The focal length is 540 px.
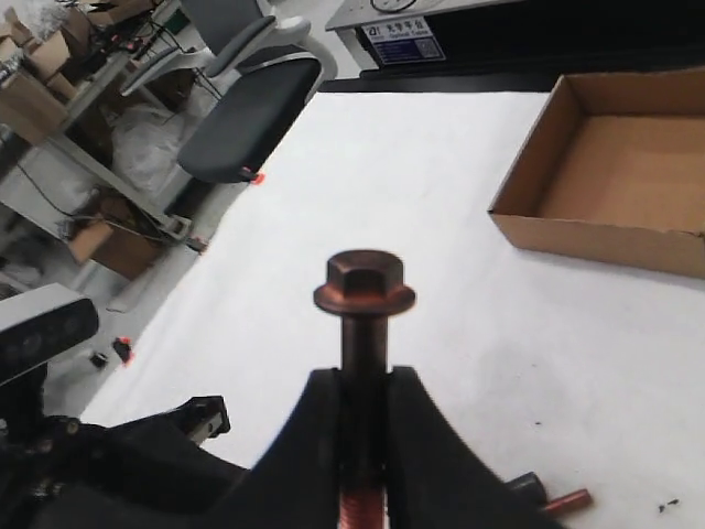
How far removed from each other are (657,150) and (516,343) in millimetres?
188

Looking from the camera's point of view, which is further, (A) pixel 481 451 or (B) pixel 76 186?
(B) pixel 76 186

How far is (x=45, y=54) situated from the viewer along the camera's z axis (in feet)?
6.39

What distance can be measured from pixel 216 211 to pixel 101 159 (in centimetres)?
52.7

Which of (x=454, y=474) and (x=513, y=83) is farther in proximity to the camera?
(x=513, y=83)

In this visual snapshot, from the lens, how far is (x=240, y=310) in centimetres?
60.8

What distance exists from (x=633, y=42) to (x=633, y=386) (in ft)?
1.13

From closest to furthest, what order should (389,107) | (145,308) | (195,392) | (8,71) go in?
(195,392), (389,107), (8,71), (145,308)

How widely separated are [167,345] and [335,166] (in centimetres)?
29.7

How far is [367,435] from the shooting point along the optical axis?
0.332 ft

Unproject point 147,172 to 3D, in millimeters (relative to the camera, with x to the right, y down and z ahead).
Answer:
(-881, -277, 2237)

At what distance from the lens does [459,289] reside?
0.45 meters

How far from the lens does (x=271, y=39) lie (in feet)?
4.71

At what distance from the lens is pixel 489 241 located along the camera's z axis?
466 mm

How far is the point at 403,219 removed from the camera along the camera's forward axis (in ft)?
1.78

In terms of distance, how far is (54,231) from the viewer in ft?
7.58

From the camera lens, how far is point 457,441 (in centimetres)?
8.6

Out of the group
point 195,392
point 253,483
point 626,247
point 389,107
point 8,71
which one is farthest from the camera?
point 8,71

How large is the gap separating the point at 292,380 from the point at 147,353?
26.0cm

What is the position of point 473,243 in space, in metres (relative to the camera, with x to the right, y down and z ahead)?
(0.100, 0.003, 0.476)

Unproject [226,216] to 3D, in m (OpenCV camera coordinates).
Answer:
(-0.187, -0.032, 0.753)

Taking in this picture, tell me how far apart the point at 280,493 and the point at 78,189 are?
2.52m

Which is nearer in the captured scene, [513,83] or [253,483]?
[253,483]
